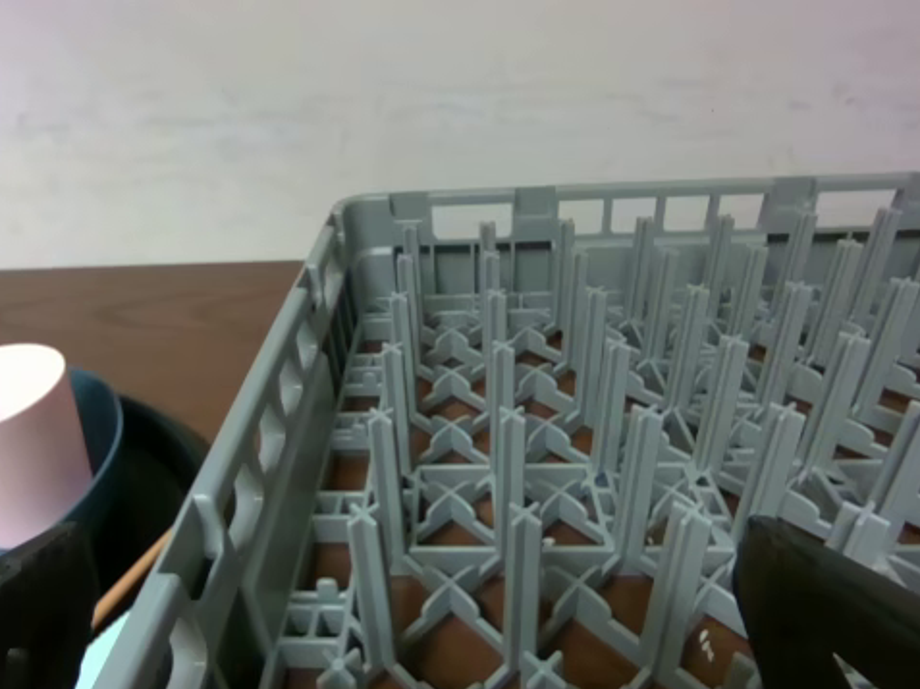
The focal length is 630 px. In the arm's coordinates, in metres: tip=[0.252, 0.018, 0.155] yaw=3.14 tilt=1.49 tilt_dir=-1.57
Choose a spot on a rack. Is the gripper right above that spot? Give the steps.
Rack: at (577, 388)
Where the gripper would land: below the picture
Error right in the picture ≈ 0.085 m
Error up in the picture ≈ 0.256 m
Picture right, in the arm's axes = (cos(yaw), sin(yaw)) = (cos(3.14), sin(3.14)) = (-1.000, 0.002)
Picture up, in the arm's axes = (-sin(yaw), cos(yaw)) = (-0.002, -1.000)
Move = error right · picture right + error up · picture up = 0.085 · (-1.000, 0.002) + 0.256 · (-0.002, -1.000) = (-0.086, -0.256) m
Goal = tip + move = (0.252, 0.018) + (-0.086, -0.256) = (0.166, -0.238) m
Distance to move = √((-0.086)² + (-0.256)²) = 0.270 m
Lined up (within 0.02 m)? 0.270 ≥ 0.02, so no
